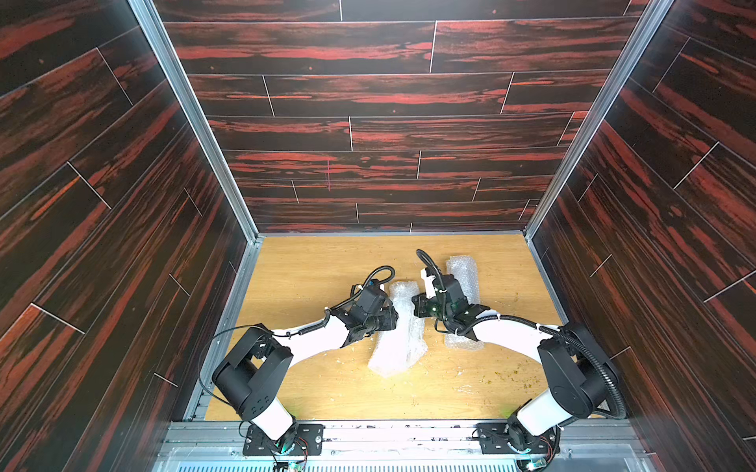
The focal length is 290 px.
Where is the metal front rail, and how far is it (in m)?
(349, 446), 0.743 m
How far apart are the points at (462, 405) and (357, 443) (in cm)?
30.6
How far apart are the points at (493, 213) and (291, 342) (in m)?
0.99
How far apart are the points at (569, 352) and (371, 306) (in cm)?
40.1
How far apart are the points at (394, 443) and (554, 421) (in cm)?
39.4
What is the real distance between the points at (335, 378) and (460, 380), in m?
0.37
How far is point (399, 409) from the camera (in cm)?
81.3
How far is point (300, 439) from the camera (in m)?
0.74
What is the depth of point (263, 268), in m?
1.10
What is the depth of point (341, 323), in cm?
63.2
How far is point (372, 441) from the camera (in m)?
0.76
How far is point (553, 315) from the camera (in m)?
0.99
